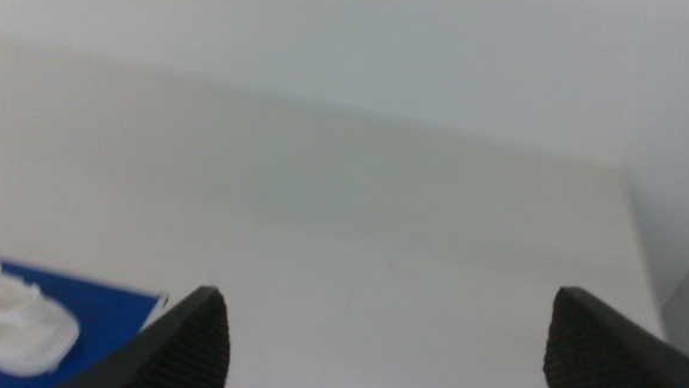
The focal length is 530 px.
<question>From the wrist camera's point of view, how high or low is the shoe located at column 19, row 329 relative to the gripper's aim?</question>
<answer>Down by 5.5 in</answer>
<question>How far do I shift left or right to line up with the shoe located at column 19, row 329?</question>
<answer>Left by 9.0 in</answer>
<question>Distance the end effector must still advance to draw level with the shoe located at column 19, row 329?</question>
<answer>Around 7.5 in</answer>
